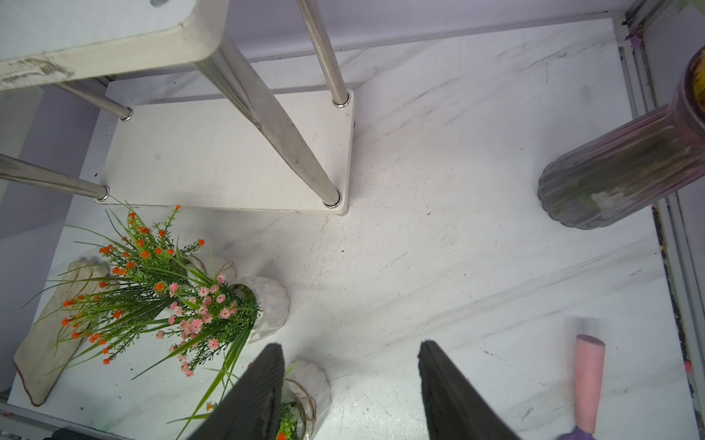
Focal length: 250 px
1. Do I correct left or right to get aligned with the dark vase located at [628, 168]?
Right.
2. Still short of the dark vase located at [628, 168] after the jaws advance 43 centimetres straight ahead? (Y/N)
N.
3. I want to point straight at the dark vase located at [628, 168]. In my camera view, up or down?
Up.
